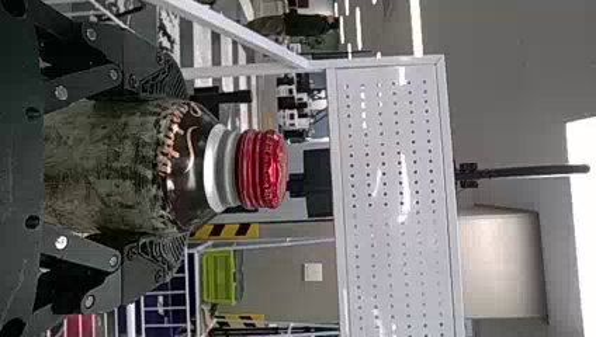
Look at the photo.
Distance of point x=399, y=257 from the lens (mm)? I'd say 477 millimetres.
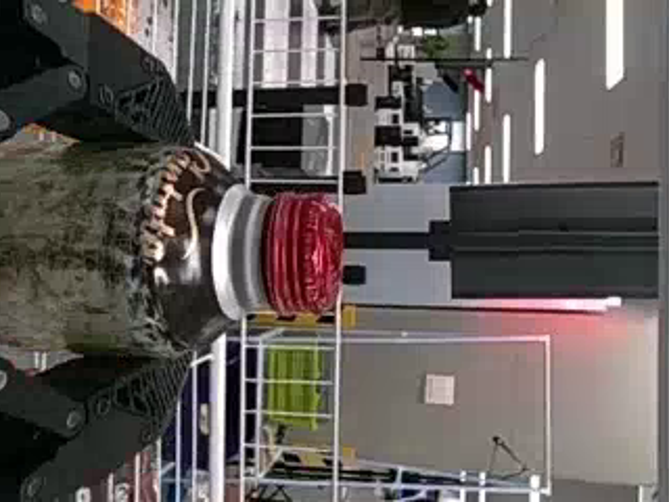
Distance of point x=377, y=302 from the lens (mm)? I'd say 2030 millimetres.
